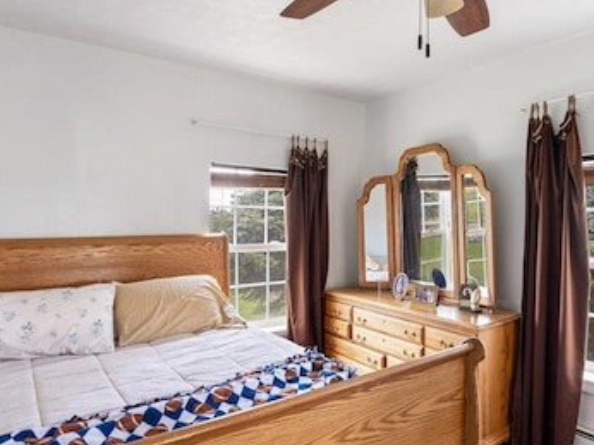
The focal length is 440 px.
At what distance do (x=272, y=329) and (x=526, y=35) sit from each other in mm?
2756

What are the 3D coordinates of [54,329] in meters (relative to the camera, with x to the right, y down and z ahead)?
(-1.16, 0.52, 2.38)

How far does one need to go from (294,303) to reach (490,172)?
1.78m

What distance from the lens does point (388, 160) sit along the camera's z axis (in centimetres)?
374

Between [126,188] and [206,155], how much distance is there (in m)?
0.59

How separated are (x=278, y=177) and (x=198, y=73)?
97cm

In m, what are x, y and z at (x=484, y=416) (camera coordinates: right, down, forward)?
(1.10, 1.11, 2.44)

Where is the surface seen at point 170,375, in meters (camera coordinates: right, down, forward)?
(-0.52, 0.65, 2.01)

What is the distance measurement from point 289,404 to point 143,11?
2.14 meters

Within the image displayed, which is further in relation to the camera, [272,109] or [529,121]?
[272,109]

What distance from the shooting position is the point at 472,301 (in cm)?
270

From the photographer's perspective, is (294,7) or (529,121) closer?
(294,7)

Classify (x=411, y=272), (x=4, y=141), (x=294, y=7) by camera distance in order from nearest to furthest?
(x=294, y=7) → (x=4, y=141) → (x=411, y=272)

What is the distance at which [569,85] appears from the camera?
2427 millimetres

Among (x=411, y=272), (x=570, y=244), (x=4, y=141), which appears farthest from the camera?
(x=411, y=272)

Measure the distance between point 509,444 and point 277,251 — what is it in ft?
6.98

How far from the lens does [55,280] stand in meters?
2.76

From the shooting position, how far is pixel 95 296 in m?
2.57

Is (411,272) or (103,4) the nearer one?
(103,4)

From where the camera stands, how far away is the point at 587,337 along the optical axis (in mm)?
2460

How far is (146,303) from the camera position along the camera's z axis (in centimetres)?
265

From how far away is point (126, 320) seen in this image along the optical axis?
101 inches

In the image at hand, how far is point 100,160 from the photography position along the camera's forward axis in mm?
2961
